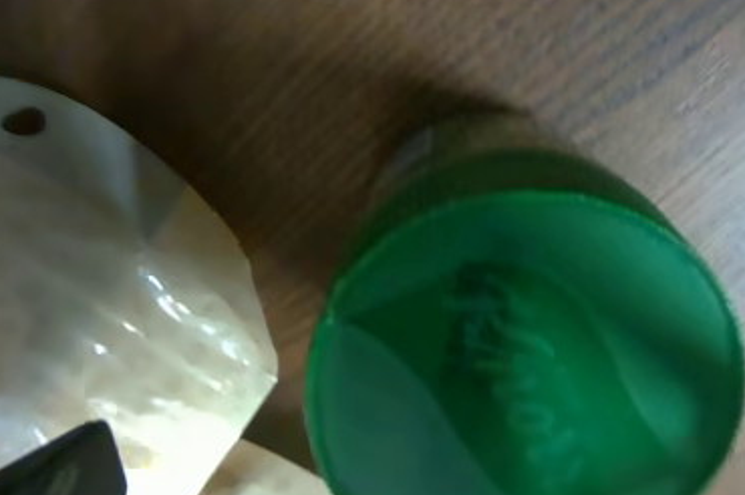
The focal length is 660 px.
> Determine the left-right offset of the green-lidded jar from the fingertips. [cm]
Just about 0.9 centimeters right.
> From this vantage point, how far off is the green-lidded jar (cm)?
About 9.8 centimeters.
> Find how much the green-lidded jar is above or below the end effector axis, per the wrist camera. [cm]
Move 0.7 centimeters up.
